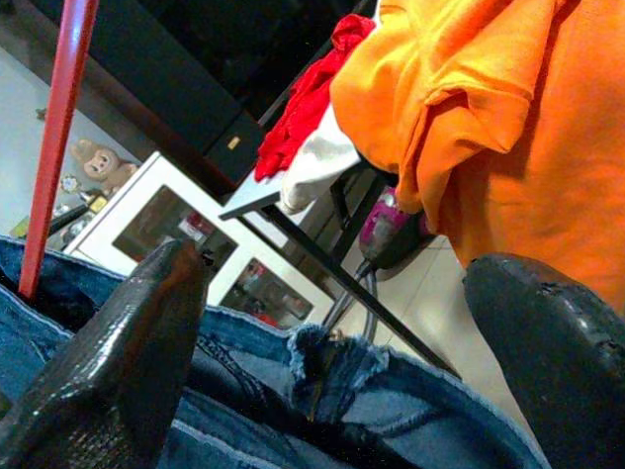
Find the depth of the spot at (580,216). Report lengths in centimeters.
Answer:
23.6
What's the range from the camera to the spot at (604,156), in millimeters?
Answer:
209
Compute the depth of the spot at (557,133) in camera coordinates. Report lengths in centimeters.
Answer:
21.4
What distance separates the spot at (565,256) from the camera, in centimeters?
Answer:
25.9
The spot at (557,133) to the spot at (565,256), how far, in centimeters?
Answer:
8.9
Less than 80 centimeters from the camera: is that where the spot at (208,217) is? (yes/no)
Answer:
no
